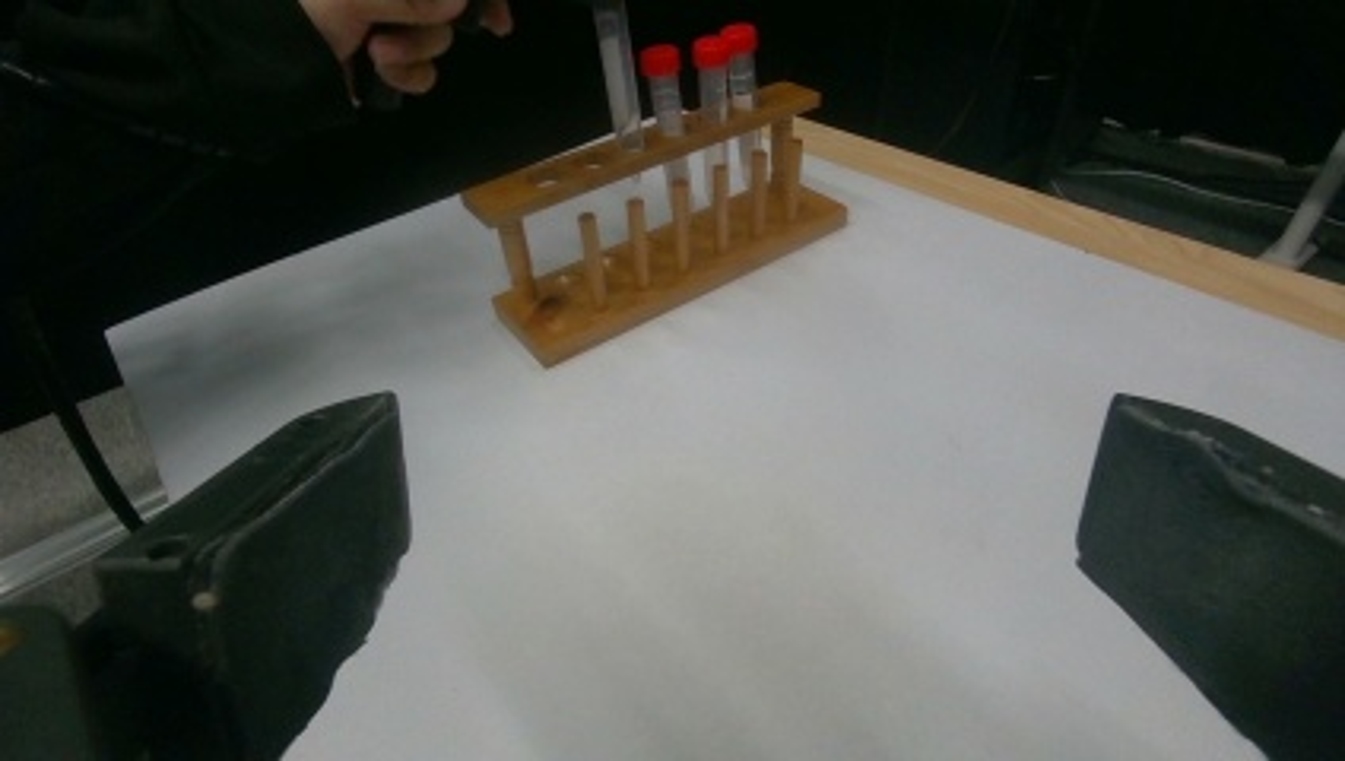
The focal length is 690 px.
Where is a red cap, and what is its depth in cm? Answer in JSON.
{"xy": [661, 58], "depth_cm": 38.2}
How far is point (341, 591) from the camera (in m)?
0.073
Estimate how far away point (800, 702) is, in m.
0.240
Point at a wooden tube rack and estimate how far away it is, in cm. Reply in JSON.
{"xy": [572, 309], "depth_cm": 40.5}
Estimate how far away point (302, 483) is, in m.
0.067
